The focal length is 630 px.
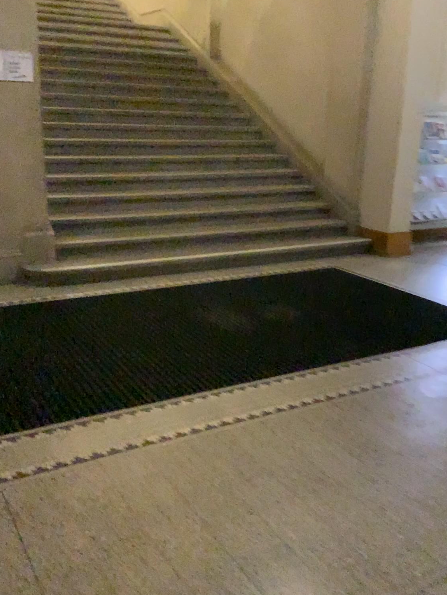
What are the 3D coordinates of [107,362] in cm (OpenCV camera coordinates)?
(-68, 38, 367)

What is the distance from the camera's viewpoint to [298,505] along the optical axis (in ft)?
7.86

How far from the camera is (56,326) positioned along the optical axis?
421 cm

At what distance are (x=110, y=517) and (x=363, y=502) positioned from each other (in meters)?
0.96

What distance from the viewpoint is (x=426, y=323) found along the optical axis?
4465 mm

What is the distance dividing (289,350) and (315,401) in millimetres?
689

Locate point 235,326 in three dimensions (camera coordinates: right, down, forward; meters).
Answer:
(0.08, 0.20, 4.34)

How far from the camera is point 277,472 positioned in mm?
2614

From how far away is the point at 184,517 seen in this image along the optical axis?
231cm

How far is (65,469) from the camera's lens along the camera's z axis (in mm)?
2590

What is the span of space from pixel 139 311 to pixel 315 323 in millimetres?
1271

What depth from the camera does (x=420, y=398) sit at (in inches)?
131

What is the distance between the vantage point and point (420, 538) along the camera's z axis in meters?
2.23

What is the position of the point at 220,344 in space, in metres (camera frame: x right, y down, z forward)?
(-0.02, 0.30, 4.01)

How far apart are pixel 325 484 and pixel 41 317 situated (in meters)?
2.55

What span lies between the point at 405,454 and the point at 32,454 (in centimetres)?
161

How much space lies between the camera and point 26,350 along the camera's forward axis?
378cm
